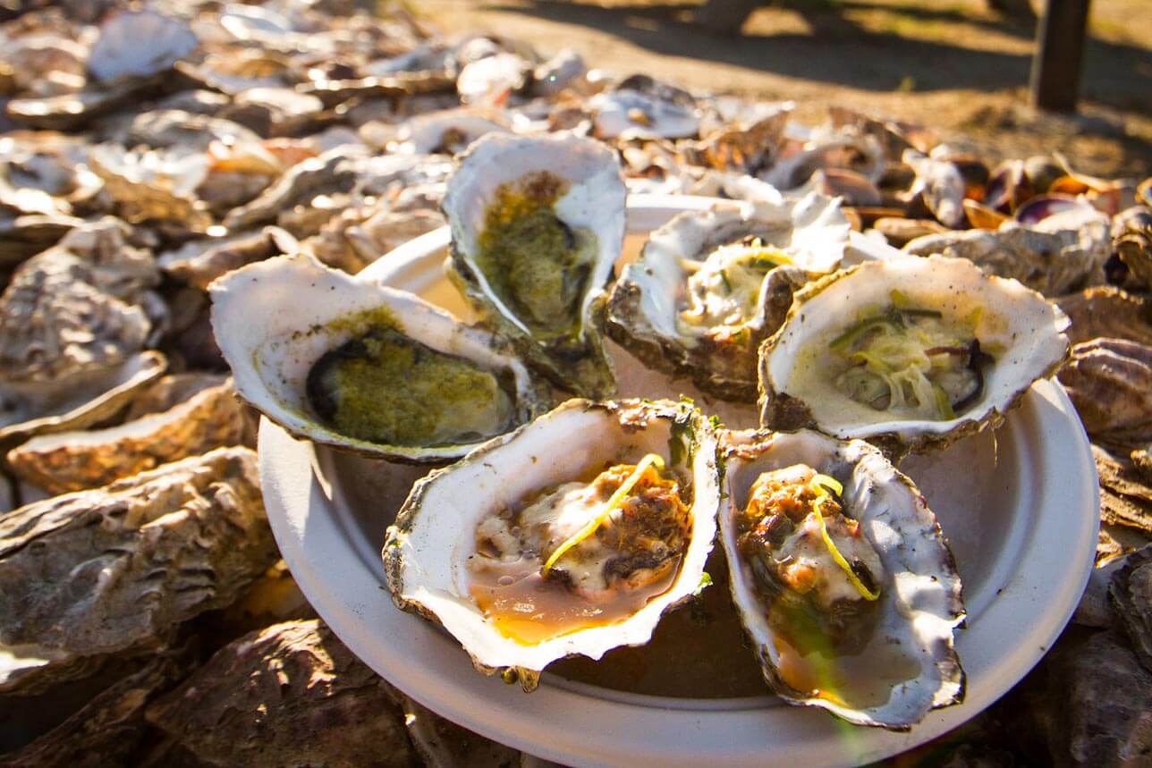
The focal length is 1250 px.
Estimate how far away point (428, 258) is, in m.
0.40
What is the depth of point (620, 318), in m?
0.36
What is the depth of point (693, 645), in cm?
30.4
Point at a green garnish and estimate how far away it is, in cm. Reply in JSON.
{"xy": [821, 497], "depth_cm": 29.8}
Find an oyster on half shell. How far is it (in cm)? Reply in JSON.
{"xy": [367, 363], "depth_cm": 36.4}
